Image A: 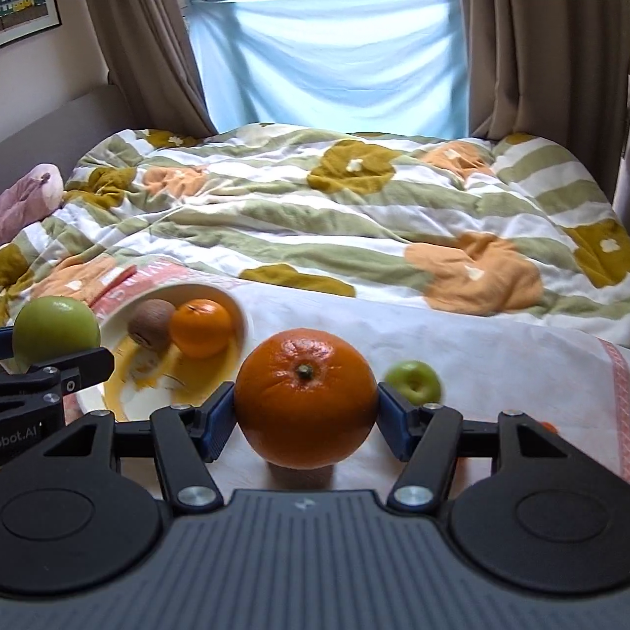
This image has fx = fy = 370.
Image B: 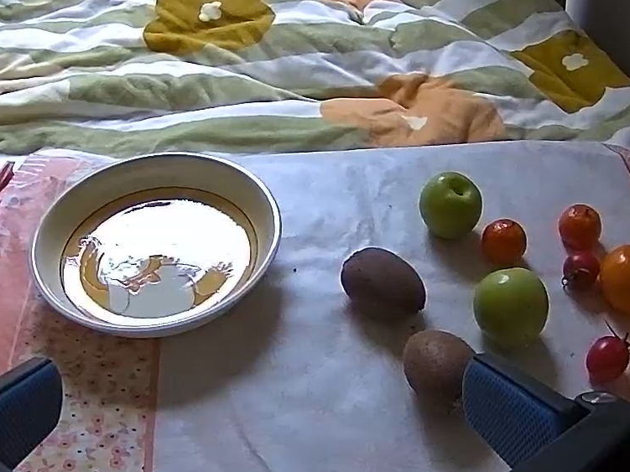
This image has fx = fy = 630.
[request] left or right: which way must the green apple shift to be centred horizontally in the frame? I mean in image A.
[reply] left
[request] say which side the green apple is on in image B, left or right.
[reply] right
